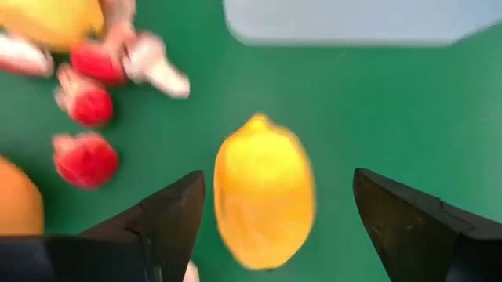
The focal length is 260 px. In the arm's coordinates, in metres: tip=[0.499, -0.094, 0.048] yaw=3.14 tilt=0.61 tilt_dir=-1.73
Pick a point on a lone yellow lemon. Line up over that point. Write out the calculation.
Lone yellow lemon: pixel (263, 192)
Where the gripper would land: (266, 188)
Offset right in the picture ≈ -0.001 m
Offset up in the picture ≈ -0.002 m
Picture right, in the arm's axes = (cos(yaw), sin(yaw)) = (cos(3.14), sin(3.14)) = (-1.000, 0.002)
Picture up, in the arm's axes = (-sin(yaw), cos(yaw)) = (-0.002, -1.000)
Move = offset right * picture right + offset up * picture up = -0.001 * (-1.000, 0.002) + (-0.002) * (-0.002, -1.000) = (0.001, 0.002) m
New position = tip + move = (0.499, -0.094) + (0.001, 0.002) = (0.500, -0.092) m
Distance to move = sqrt(0.001^2 + 0.002^2) = 0.002 m
Lined up to begin with (within 0.02 m)? 0.002 < 0.02, so yes
